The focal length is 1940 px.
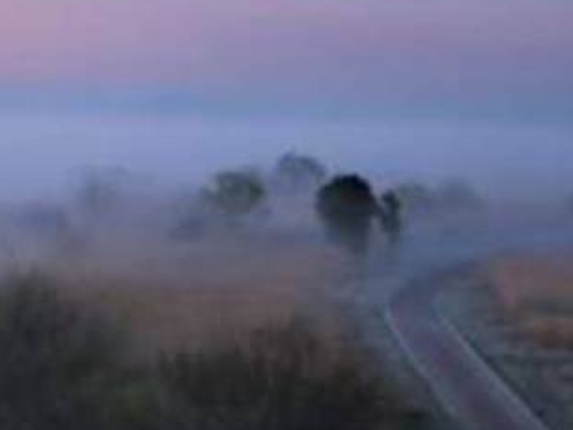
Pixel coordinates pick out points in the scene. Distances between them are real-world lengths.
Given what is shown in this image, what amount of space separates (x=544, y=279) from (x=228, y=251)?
2371 centimetres

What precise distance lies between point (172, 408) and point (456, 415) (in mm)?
6707

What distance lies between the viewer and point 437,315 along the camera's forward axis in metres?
50.9

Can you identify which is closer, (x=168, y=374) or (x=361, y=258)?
(x=168, y=374)

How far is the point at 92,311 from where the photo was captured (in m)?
33.6

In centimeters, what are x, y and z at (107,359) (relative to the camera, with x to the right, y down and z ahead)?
(-285, 230, 3108)

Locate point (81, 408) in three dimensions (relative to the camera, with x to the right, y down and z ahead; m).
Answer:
(-2.89, 2.72, 27.57)

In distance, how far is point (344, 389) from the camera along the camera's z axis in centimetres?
2821

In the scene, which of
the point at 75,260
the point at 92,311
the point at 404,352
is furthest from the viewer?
the point at 75,260

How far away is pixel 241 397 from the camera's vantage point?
27.9 meters

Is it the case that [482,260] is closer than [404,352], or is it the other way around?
[404,352]

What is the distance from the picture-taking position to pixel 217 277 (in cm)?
5910

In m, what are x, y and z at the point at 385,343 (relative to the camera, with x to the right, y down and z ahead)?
(2.18, 2.81, 42.76)

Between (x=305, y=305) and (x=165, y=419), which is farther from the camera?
(x=305, y=305)

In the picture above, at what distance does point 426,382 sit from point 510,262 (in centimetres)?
3443

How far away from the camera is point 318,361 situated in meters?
29.6

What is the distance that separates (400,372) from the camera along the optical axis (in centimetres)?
3704

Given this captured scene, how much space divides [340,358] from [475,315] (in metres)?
20.5

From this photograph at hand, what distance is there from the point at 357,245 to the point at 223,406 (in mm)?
52225

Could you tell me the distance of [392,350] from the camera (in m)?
41.3

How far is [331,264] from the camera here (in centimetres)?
7078

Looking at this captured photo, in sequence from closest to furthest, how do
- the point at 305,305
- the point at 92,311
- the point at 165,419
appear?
1. the point at 165,419
2. the point at 92,311
3. the point at 305,305

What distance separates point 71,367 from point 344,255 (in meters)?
46.8
